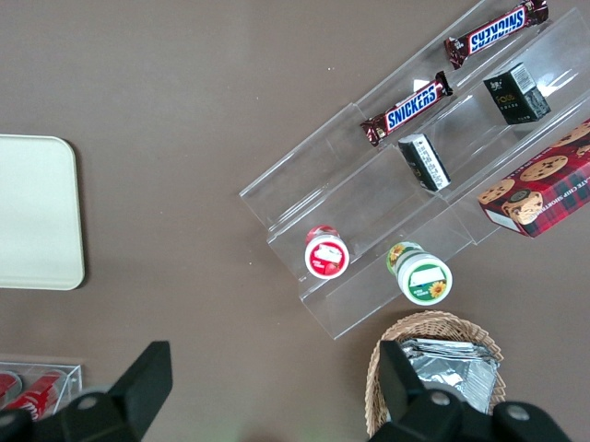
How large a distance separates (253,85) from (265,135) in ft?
0.255

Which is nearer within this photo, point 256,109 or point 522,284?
point 256,109

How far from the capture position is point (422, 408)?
3.79 inches

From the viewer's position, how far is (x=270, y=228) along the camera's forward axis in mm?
601

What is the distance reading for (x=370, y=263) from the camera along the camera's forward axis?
576mm

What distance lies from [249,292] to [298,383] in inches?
7.62

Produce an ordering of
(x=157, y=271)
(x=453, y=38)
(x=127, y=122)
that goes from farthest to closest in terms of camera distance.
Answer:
1. (x=157, y=271)
2. (x=127, y=122)
3. (x=453, y=38)

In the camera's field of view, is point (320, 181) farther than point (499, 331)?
No

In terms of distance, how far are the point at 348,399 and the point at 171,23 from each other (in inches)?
27.19

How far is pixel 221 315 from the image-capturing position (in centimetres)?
64.0

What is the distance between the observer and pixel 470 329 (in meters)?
0.601

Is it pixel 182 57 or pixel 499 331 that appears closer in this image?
pixel 182 57

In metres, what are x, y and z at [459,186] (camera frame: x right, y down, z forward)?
(0.226, -0.045, 0.522)

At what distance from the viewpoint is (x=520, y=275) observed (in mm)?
633

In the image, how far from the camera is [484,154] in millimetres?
580

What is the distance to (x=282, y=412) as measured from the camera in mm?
672

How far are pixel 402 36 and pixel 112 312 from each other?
2.159 ft

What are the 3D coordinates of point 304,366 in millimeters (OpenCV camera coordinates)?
(7, 266, 657)

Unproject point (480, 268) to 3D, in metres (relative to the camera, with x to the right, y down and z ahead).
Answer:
(0.308, 0.086, 0.629)

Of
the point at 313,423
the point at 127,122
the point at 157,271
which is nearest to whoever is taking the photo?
the point at 127,122

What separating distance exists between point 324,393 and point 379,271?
27.1 centimetres

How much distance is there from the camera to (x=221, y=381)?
26.12 inches

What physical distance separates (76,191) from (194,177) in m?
0.190
